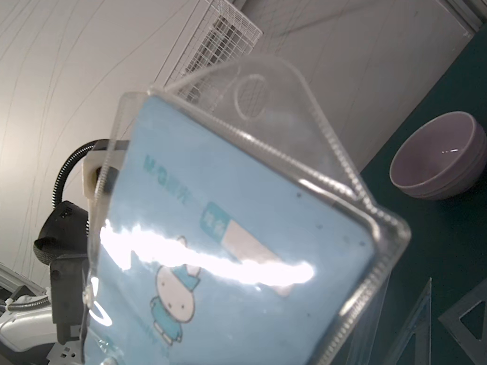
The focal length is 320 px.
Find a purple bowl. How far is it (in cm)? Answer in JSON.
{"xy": [431, 159], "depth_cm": 44.5}
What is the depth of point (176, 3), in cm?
58.6
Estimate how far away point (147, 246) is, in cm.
10.3
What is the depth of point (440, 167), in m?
0.439
